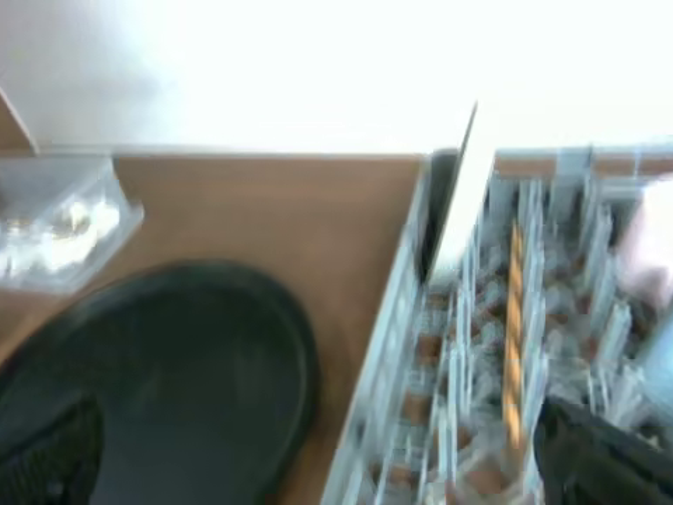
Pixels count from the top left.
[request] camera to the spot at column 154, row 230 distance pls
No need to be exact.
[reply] 67cm
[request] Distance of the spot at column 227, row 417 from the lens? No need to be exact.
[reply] 41cm
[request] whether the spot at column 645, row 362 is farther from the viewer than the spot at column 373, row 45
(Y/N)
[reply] N
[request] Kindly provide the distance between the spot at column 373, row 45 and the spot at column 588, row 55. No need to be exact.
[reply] 27cm
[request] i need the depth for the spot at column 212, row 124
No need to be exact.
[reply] 81cm
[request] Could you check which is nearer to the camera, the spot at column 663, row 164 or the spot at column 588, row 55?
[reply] the spot at column 663, row 164
